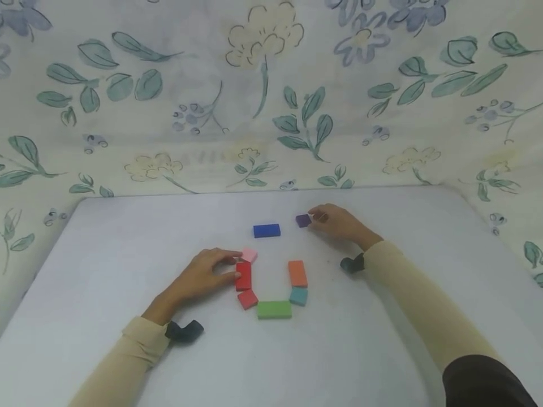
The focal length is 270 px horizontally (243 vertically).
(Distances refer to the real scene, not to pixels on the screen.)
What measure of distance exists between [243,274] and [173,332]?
0.538 ft

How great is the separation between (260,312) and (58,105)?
0.563 meters

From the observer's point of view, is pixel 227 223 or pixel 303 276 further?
pixel 227 223

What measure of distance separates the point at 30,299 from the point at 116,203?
274 millimetres

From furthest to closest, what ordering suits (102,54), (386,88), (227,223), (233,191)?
(233,191), (227,223), (386,88), (102,54)

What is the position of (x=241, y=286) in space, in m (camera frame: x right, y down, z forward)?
(-0.059, 0.179, 0.530)

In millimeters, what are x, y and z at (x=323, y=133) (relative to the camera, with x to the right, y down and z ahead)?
(114, -174, 613)

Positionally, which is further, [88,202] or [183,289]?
[88,202]

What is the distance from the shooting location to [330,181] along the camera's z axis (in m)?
0.725

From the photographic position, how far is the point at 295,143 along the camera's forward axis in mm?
627

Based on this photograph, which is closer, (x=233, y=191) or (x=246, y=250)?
(x=246, y=250)

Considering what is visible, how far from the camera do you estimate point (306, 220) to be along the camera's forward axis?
25.94 inches

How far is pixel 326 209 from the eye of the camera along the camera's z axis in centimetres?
61.3

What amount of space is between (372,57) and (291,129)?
0.203m

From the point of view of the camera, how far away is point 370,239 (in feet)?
1.785

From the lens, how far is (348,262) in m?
0.558

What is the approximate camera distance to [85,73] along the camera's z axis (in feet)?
1.493

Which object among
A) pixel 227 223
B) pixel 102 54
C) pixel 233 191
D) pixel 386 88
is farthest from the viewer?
pixel 233 191

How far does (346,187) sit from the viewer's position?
74.3cm

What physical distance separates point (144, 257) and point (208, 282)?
190 mm

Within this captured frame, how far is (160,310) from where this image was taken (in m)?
0.438

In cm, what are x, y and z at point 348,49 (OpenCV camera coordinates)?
(13.4, -29.8, 48.3)

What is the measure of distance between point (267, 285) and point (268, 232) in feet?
0.454
